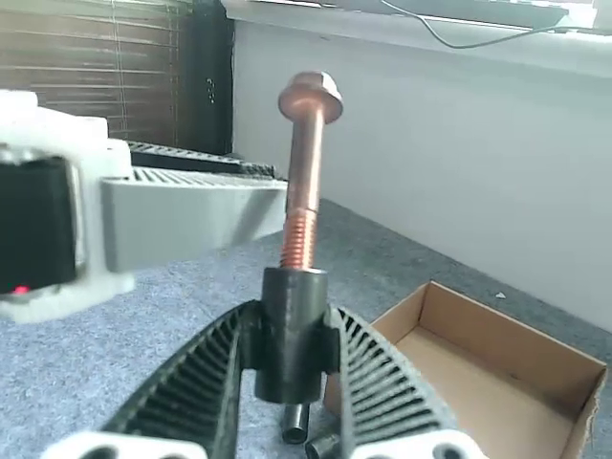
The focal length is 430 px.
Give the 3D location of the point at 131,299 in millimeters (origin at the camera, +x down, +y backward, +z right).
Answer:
(69, -425, -182)

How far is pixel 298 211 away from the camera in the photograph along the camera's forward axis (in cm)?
12.3

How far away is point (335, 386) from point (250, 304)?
8.59 inches

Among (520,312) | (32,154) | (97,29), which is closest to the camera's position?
(32,154)

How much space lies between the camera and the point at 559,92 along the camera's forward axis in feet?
1.386

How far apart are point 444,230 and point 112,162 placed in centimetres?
50.2

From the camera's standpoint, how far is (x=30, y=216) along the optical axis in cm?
9.8

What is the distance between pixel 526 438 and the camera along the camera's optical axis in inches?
12.64

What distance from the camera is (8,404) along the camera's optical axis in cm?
30.6

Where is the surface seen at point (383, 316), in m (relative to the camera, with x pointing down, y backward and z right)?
(0.072, -0.359, 0.056)

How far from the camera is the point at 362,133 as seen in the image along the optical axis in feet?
2.007

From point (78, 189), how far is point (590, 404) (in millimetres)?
353

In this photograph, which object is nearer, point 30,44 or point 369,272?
point 369,272

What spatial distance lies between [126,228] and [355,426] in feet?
0.237

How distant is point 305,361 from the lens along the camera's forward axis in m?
0.111

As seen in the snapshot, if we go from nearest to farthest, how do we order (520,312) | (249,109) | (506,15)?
(506,15)
(520,312)
(249,109)

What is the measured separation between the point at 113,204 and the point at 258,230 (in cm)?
4.3

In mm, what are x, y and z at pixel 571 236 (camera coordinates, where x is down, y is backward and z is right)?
(7, -453, 266)

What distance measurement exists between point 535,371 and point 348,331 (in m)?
0.322

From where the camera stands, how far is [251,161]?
32.13 inches

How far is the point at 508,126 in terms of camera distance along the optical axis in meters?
0.467

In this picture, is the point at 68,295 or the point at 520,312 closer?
the point at 68,295

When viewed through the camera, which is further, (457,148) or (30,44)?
(30,44)
